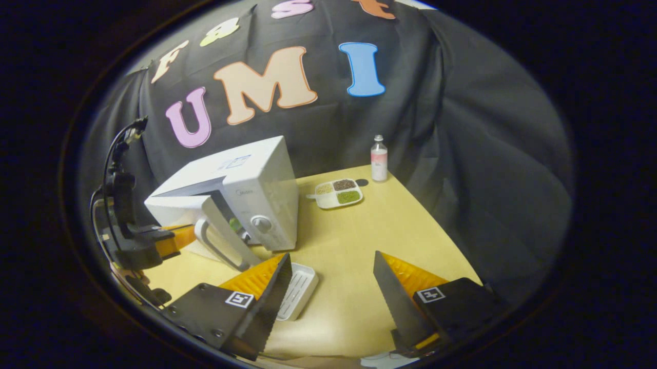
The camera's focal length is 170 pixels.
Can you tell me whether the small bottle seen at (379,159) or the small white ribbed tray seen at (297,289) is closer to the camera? small white ribbed tray
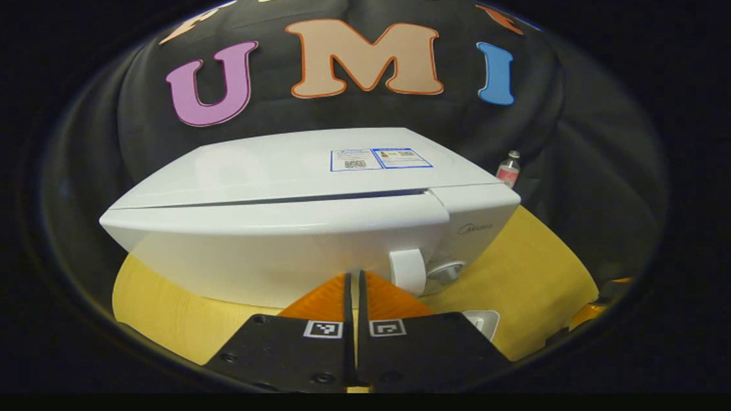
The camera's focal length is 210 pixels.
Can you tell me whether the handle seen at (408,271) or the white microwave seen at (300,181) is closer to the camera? handle
